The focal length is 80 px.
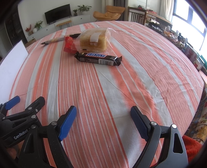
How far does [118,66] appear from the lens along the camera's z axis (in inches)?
6.65

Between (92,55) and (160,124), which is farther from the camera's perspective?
(92,55)

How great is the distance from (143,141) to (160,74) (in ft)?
0.493

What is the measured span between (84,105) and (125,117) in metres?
0.067

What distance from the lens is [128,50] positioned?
0.669ft

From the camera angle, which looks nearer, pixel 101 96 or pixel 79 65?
pixel 101 96

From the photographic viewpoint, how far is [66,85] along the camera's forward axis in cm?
14.4

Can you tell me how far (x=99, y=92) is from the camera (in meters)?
0.134

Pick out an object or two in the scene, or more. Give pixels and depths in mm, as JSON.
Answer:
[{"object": "snack packet", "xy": [68, 44], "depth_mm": 190}, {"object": "bagged bread", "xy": [94, 40], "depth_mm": 164}]

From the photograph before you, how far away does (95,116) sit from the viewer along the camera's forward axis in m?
0.112

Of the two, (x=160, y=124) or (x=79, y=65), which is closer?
(x=160, y=124)

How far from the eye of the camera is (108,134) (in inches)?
3.79

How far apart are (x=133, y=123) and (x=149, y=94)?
2.47 inches

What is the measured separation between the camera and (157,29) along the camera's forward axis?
497 mm

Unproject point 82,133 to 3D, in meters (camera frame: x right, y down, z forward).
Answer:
(-0.029, 0.069, 0.097)

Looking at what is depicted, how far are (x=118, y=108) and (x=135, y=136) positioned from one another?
53 millimetres

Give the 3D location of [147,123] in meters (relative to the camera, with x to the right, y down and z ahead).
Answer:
(0.047, 0.040, 0.067)

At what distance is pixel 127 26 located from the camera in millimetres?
368
